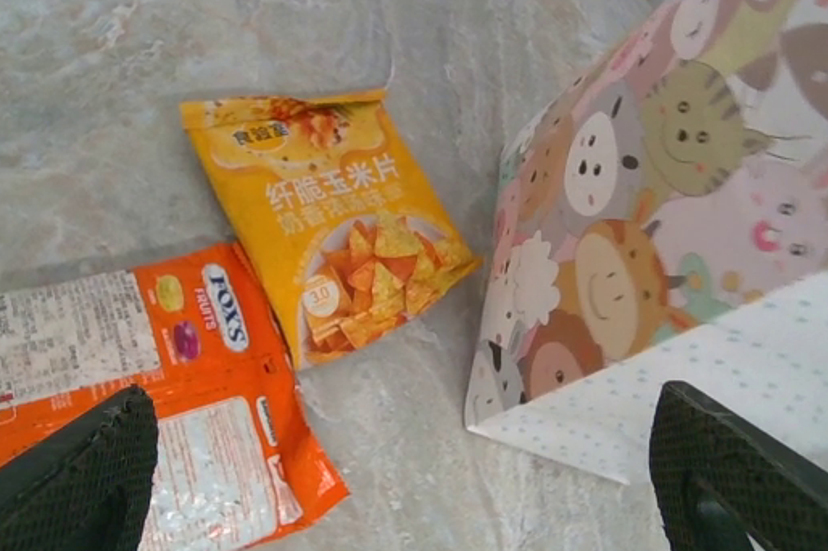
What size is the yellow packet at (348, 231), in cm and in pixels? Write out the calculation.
True size ≈ 14.1 cm
Edge pixels: (288, 99), (393, 327)
Size in the image = sqrt((393 - 288)^2 + (327 - 99)^2) = 251 px
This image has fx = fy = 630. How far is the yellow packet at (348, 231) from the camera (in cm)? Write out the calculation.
Distance = focal length * true size / size in the image = 630 * 14.1 / 251 = 35.4 cm
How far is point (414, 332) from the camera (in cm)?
35.4
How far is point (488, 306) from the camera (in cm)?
34.6
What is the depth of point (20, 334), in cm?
24.1
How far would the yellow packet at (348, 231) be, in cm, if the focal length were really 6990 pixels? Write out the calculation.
Distance = focal length * true size / size in the image = 6990 * 14.1 / 251 = 392.7 cm
